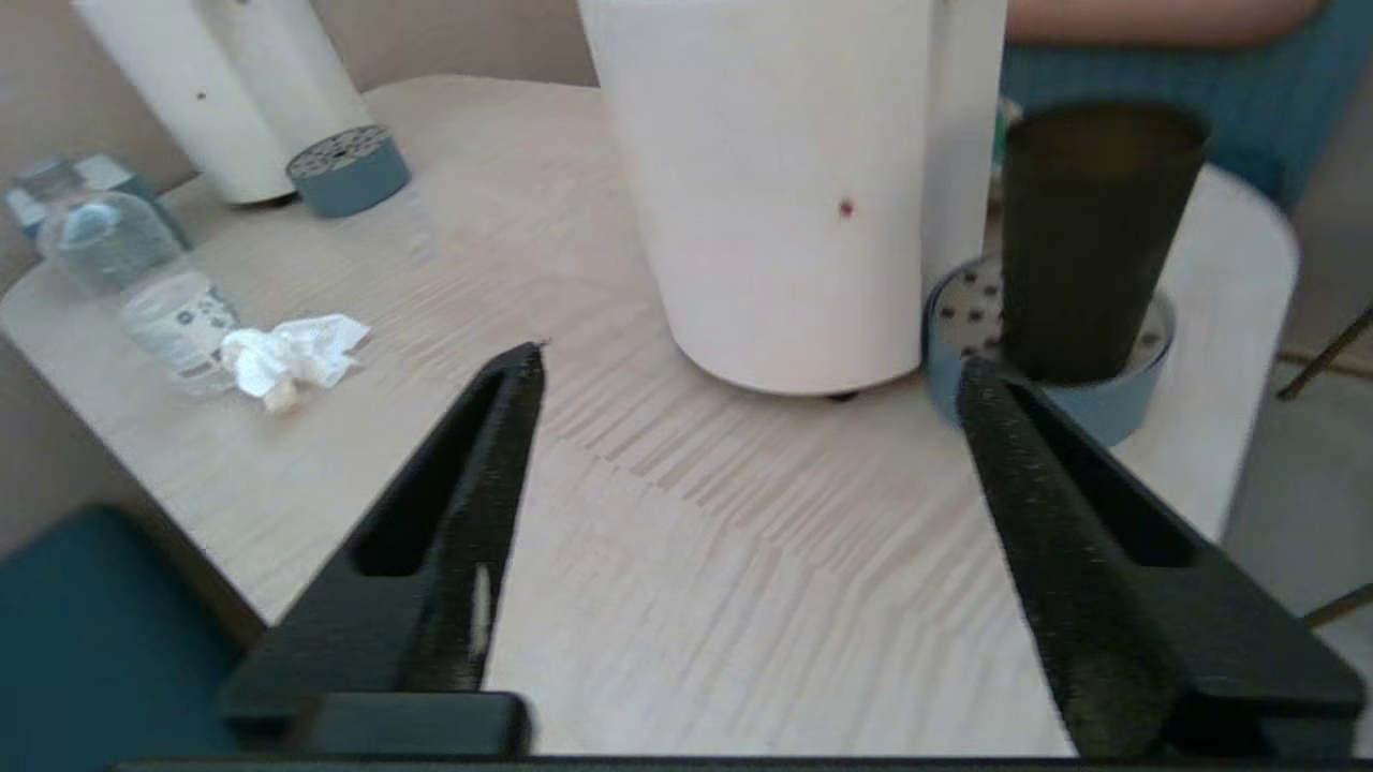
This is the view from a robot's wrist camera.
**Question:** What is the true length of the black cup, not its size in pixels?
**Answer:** 133 millimetres.

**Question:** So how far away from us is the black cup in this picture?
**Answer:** 324 millimetres.

